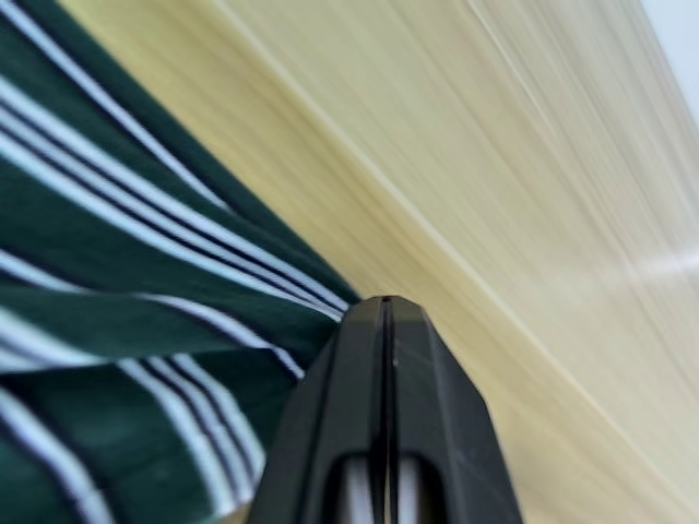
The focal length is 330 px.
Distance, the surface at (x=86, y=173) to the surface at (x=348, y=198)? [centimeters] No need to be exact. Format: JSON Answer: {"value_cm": 7}
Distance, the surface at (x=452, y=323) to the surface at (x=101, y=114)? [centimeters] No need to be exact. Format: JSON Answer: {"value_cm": 12}
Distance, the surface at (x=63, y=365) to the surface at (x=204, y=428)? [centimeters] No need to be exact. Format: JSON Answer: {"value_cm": 4}
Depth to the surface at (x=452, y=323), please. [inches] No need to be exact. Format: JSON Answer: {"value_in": 5}
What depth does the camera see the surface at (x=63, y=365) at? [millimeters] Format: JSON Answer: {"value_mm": 88}
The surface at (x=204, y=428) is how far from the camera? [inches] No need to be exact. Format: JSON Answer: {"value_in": 4}
